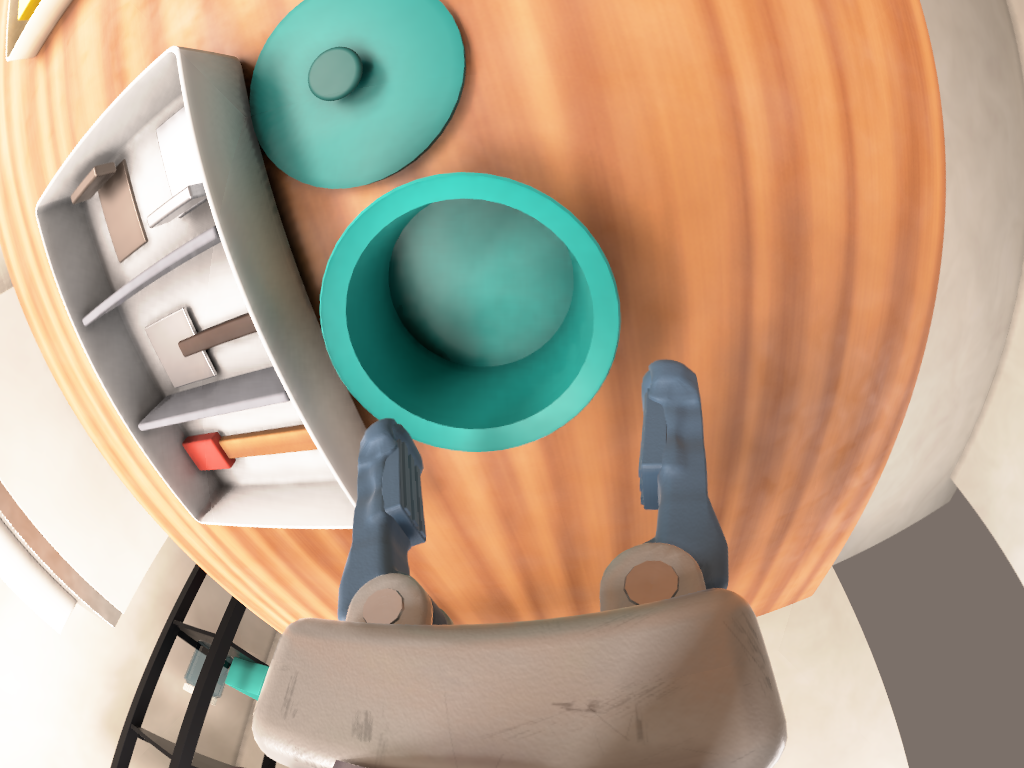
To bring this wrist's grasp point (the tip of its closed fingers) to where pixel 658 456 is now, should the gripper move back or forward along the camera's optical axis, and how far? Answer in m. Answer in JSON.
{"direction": "back", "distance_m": 0.040}

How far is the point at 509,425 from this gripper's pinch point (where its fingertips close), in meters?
0.044

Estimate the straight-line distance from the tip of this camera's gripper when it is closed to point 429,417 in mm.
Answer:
60

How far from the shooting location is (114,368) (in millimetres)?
180

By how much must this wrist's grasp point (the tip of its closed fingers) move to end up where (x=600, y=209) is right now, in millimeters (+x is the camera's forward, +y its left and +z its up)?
(46, -37, 92)

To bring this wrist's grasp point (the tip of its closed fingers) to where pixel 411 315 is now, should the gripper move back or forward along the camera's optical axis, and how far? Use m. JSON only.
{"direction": "forward", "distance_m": 0.074}

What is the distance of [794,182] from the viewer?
0.151 m

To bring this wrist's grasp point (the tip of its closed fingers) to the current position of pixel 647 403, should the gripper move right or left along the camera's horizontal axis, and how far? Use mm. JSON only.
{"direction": "right", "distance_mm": 32}

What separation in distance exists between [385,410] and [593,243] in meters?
0.106

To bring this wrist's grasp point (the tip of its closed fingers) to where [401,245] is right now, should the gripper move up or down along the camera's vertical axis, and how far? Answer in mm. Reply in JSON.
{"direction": "up", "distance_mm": 77}

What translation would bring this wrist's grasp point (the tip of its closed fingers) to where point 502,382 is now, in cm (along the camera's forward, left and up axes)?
(7.3, 0.9, 1.1)

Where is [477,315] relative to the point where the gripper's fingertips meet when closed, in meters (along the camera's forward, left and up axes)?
(0.073, 0.021, 0.045)

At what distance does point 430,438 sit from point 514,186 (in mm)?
107

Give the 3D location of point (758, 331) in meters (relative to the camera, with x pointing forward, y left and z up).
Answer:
(0.198, -0.144, 0.031)

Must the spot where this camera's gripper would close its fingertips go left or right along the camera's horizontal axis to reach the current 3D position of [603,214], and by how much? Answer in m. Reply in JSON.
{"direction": "right", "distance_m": 0.039}

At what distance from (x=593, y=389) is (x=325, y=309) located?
0.107 m

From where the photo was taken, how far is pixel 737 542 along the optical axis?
0.308m

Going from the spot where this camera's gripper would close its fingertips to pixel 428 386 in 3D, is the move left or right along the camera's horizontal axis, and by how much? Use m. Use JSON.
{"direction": "left", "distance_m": 0.043}

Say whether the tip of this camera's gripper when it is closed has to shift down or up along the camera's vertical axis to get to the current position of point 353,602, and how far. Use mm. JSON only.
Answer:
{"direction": "down", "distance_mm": 34}

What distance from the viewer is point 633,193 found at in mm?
163
